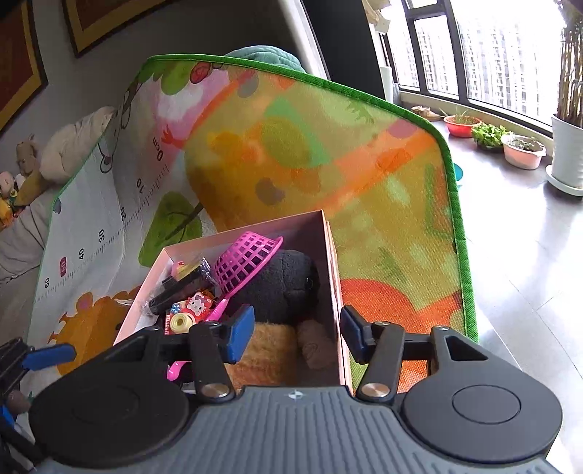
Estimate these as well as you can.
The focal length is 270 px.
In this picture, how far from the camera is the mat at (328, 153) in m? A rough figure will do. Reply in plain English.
Maybe 0.31 metres.

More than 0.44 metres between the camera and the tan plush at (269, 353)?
no

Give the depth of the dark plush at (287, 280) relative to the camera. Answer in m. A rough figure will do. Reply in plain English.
It's 0.21 metres away.

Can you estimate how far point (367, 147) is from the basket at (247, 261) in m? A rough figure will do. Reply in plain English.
I get 0.20 metres.

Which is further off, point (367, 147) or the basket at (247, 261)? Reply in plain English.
Point (367, 147) is farther.

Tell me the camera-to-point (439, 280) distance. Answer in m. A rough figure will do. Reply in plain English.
It's roughly 0.23 metres from the lens.

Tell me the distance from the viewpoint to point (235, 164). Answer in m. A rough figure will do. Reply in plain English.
About 0.35 metres.

